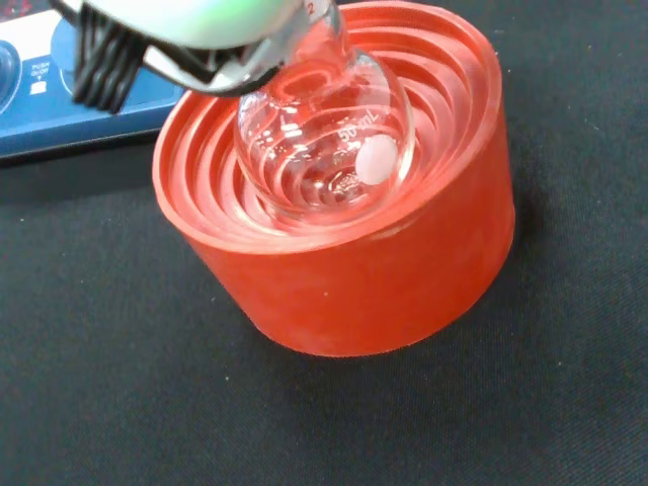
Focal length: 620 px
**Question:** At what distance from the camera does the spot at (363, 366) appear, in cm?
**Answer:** 16.7 centimeters.

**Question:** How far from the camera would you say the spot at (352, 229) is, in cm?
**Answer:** 13.3 centimeters.

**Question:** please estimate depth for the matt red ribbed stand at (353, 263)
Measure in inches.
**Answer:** 5.4 inches.

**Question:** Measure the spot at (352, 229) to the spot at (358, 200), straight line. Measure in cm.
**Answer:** 2.4 centimeters.

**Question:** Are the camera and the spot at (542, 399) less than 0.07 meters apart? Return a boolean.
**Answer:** False

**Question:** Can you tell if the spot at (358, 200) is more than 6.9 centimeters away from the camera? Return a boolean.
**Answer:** True

